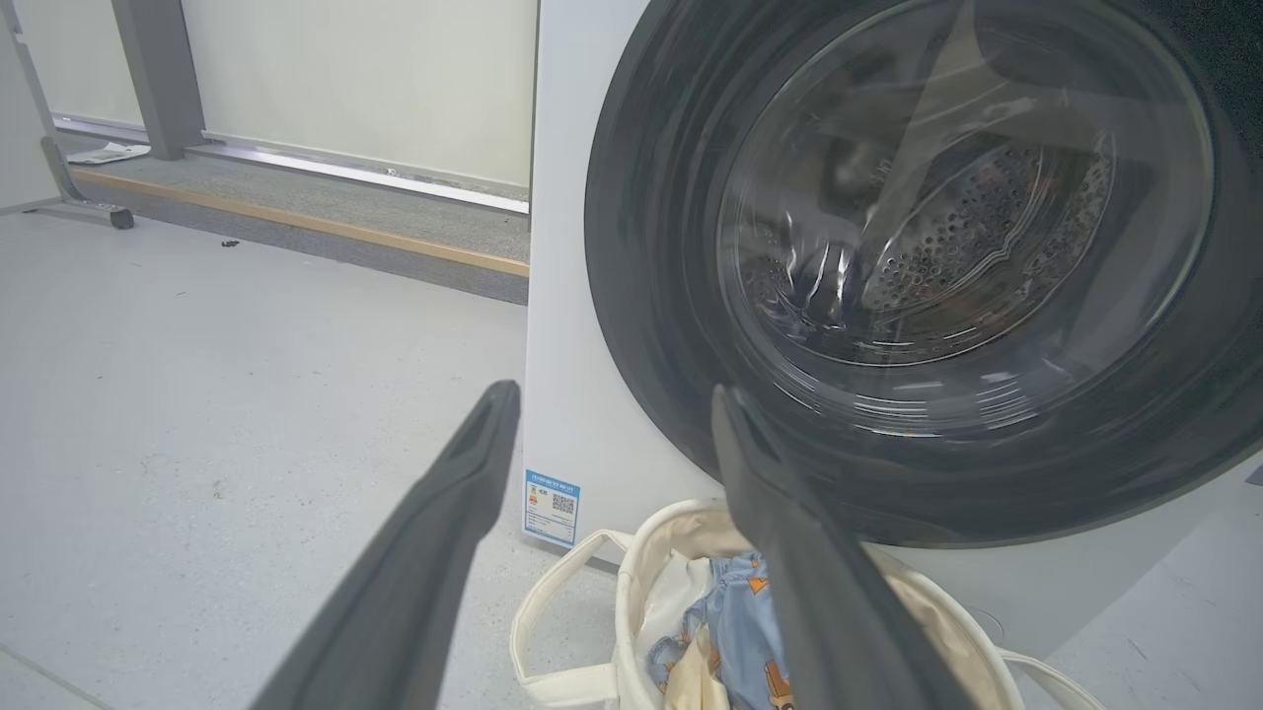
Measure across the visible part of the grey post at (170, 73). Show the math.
Actual span ≈ 15.6 cm
Edge pixels: (133, 82), (193, 68)
Apparent span = √((193 - 133)² + (82 - 68)²) = 62 px
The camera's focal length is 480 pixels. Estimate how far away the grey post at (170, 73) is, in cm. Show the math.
Depth = focal length × actual span / apparent span = 480 × 15.6 / 62 = 120.8 cm
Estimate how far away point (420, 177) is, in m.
1.320
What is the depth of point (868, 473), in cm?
36.7
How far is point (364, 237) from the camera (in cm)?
112.0
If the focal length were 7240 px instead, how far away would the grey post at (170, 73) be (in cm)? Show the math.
Depth = focal length × actual span / apparent span = 7240 × 15.6 / 62 = 1821.7 cm
